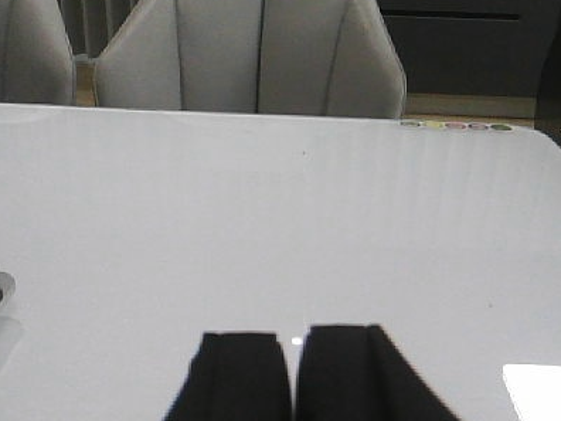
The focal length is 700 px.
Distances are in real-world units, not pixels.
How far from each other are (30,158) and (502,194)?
471mm

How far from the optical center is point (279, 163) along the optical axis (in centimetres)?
72.3

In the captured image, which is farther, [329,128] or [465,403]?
[329,128]

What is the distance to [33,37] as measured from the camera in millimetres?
1052

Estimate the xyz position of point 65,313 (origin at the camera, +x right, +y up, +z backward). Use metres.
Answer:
(-0.141, -0.068, -0.461)

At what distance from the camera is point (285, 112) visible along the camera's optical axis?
1.133m

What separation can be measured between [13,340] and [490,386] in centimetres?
28.7

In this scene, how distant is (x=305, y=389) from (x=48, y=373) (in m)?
0.340

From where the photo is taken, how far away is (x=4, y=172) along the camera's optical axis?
67.6cm

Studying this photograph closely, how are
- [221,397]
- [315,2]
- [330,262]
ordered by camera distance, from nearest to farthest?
1. [221,397]
2. [330,262]
3. [315,2]

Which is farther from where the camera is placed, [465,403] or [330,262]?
[330,262]

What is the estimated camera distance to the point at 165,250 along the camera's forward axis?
54.6 centimetres

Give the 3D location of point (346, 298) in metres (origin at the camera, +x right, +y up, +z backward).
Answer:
(0.046, -0.062, -0.493)

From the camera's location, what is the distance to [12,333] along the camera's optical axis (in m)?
0.438

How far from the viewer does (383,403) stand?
9.6 cm

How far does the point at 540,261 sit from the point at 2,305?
396mm

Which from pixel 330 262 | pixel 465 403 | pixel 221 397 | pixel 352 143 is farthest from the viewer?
pixel 352 143

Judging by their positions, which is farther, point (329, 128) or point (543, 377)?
point (329, 128)

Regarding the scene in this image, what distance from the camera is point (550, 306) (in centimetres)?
49.4

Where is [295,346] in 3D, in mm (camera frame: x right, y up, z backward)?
(9, -85, -439)

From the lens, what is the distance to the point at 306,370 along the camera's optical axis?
0.348 ft

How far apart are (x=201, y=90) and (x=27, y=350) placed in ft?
2.497
